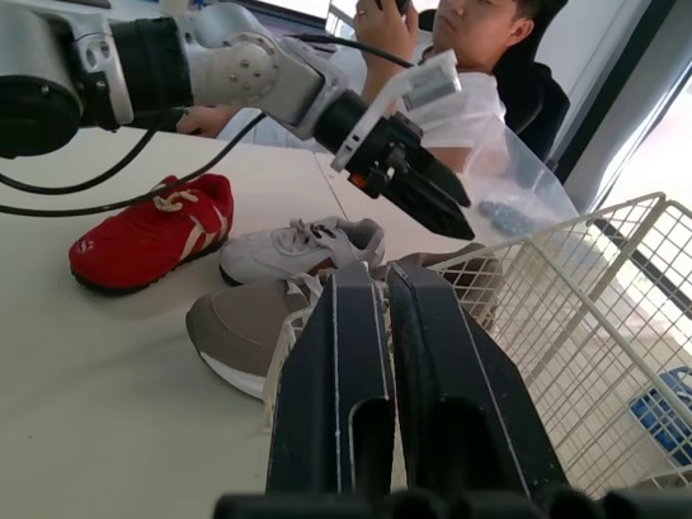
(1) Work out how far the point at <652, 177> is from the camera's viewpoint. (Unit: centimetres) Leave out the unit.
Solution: 106.0
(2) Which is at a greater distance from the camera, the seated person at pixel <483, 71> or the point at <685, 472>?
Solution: seated person at pixel <483, 71>
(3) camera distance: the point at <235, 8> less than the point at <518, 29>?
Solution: Yes.
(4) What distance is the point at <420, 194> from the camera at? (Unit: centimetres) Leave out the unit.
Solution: 36.8
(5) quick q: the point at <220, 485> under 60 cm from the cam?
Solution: Yes.
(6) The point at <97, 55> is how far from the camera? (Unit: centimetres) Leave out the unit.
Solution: 28.6
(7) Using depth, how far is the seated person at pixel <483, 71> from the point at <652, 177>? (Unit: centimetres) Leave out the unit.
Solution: 48.3
